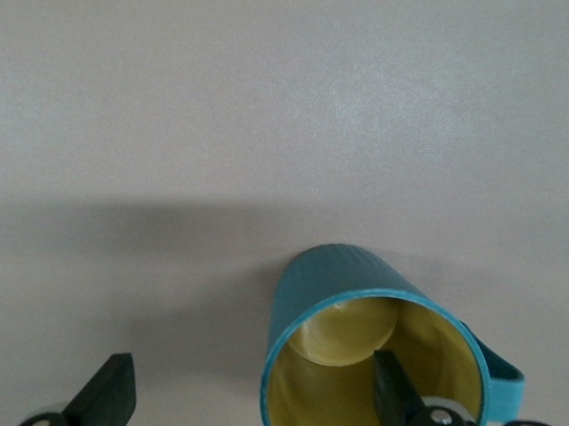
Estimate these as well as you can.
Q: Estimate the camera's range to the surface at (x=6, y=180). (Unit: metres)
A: 0.225 m
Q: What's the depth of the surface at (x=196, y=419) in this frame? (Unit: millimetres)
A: 244 mm
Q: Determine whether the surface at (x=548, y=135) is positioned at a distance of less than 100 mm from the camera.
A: no
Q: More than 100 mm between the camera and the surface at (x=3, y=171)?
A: yes
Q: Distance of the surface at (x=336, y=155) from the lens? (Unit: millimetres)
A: 224 mm
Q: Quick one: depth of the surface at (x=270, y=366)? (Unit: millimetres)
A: 140 mm
